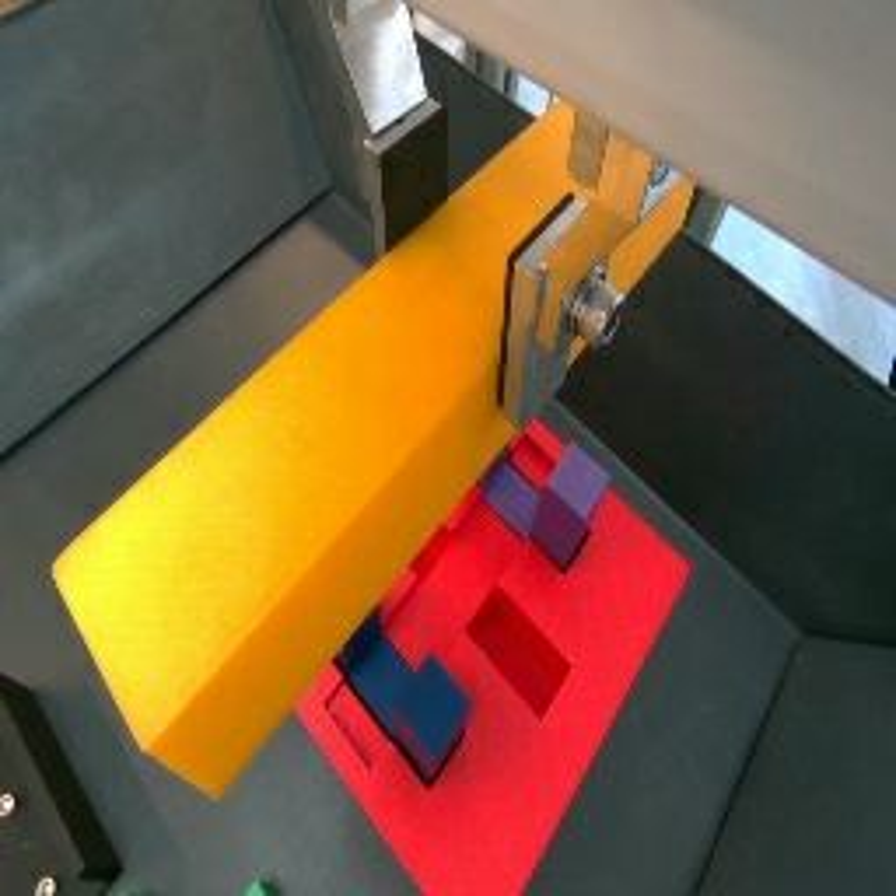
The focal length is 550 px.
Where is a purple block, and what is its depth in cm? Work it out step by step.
Position in the image: (575, 484)
Endpoints: (545, 497), (590, 516)
Size in the image = √((590 − 545)² + (516 − 497)²) = 49 px
Physical size ≈ 2.8 cm
Depth = focal length × physical size / size in the image = 550 × 2.8 / 49 = 31.4 cm
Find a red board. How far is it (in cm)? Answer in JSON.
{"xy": [502, 820], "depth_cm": 30.9}
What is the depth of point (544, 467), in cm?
41.5
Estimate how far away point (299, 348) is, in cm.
12.4
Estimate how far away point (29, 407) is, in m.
0.452
